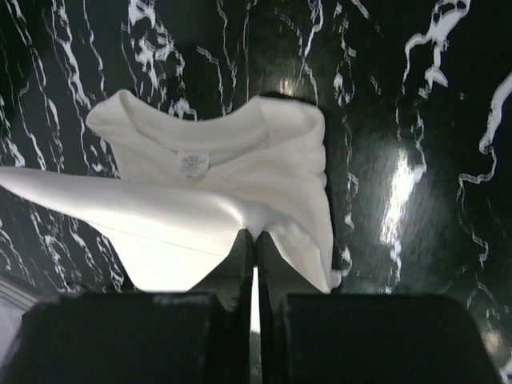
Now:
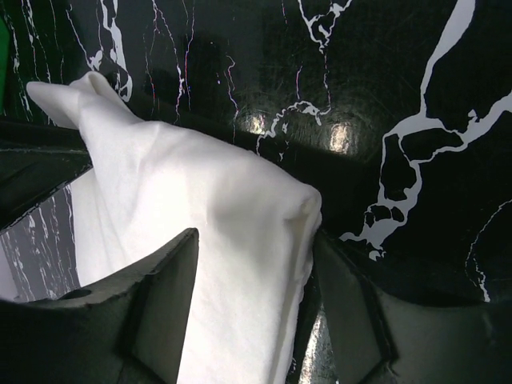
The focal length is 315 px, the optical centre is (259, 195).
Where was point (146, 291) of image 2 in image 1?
on the gripper
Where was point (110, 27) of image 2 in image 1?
out of view
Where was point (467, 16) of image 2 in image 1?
out of view
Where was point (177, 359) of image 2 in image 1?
on the gripper
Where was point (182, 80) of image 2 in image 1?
out of view
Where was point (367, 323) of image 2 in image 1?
on the gripper
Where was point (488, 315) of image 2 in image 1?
on the gripper
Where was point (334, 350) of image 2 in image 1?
on the gripper
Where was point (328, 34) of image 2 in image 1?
out of view
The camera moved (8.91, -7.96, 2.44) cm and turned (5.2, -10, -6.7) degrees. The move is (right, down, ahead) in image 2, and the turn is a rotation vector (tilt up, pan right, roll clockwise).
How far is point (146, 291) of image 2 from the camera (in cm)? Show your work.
In image 1: it moves with the camera, so can't triangulate
Depth ≈ 8.1 cm
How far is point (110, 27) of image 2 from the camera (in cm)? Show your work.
In image 1: out of view, so can't triangulate
Depth ≈ 20.5 cm
